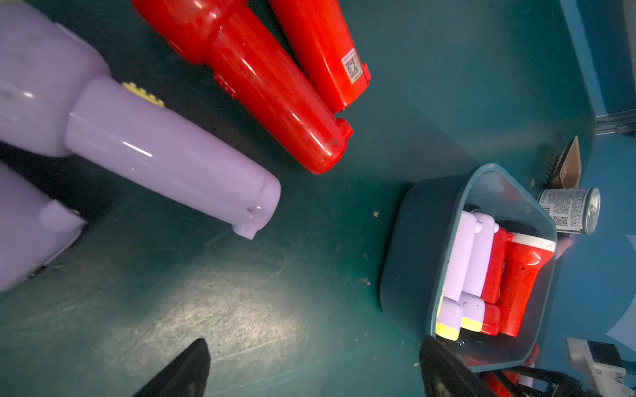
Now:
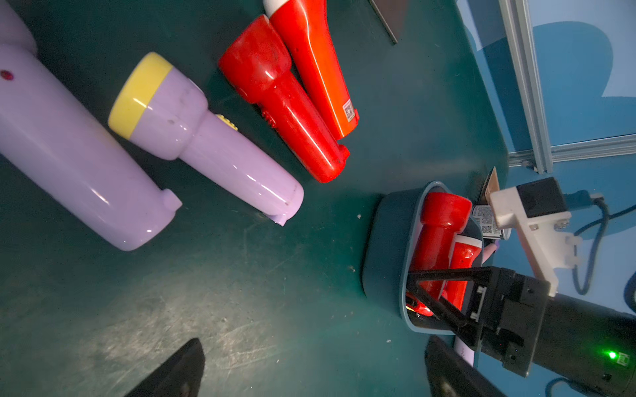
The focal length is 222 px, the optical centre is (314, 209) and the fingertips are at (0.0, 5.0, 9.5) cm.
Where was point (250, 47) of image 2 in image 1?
out of view
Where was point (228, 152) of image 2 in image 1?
[141, 138]
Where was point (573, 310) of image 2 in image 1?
out of view
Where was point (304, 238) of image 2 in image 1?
[295, 247]
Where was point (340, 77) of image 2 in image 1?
[337, 14]
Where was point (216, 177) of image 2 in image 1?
[135, 178]
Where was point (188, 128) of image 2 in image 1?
[48, 103]
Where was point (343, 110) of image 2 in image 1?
[343, 66]
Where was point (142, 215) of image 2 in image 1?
[7, 243]
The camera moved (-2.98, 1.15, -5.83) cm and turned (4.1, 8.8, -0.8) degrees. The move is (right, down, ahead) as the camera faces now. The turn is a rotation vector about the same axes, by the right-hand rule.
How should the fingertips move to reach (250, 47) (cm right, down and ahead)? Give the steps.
Same point in image 1: out of view, so can't triangulate
Depth ≈ 13.7 cm
Right of the camera ≈ -4.0 cm
Down from the camera ≈ -9.4 cm
From the fingertips = (right, down, depth) - fingertips = (-4.0, -9.4, 13.7) - (0.0, 5.0, 9.5) = (-4.0, -14.4, 4.2) cm
Between the fingers? no
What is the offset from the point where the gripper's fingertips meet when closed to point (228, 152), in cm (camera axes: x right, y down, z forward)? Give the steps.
Same point in image 1: (141, 138)
Lens distortion: small
Without the rotation = (141, 138) rotated by (-4.1, -8.8, 0.8) degrees = (84, 143)
Shift in x = 84 - 228 = -144 px
Pixels from centre = 84 - 314 = -230 px
Depth = (focal length · move right - pixels from centre · move ahead) / shift = (222 · (-2.98) - (-230) · (-5.83)) / (-144) = (-661.56 - 1340.9) / (-144) = -2002.46 / (-144) = 13.9 cm
Right of the camera ≈ -5.4 cm
Down from the camera ≈ -3.4 cm
From the fingertips = (right, down, depth) - fingertips = (-5.4, -3.4, 13.9) - (0.0, 5.0, 9.5) = (-5.4, -8.4, 4.4) cm
Between the fingers? no
